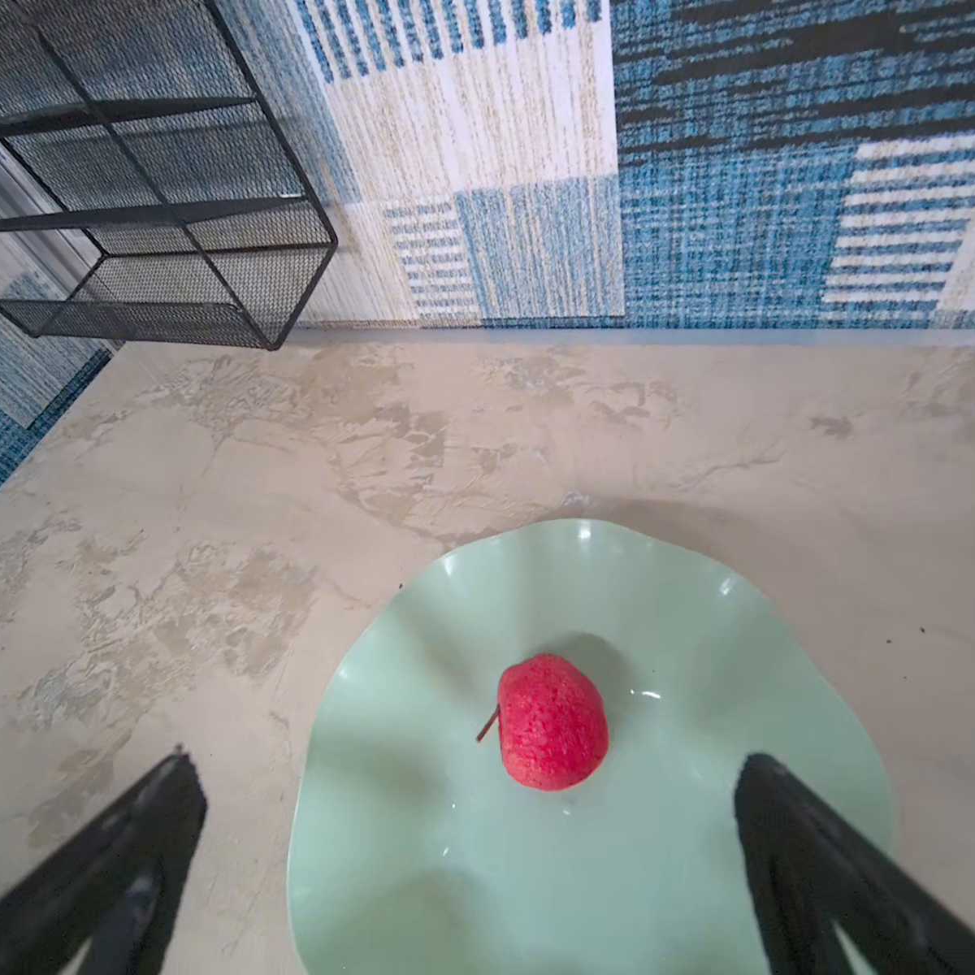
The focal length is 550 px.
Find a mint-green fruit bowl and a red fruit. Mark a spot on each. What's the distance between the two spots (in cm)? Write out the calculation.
Mint-green fruit bowl: pixel (452, 871), depth ≈ 25.9 cm
Red fruit: pixel (550, 699), depth ≈ 25.0 cm
Gap across the image ≈ 9.2 cm
Depth gap = 25.9 − 25.0 = 0.9 cm
Distance = √(gap across the image² + depth gap²) = √(9.2² + 0.9²) = 9.2 cm
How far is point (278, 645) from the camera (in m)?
0.365
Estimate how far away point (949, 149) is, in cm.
31.7
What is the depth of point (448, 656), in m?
0.291
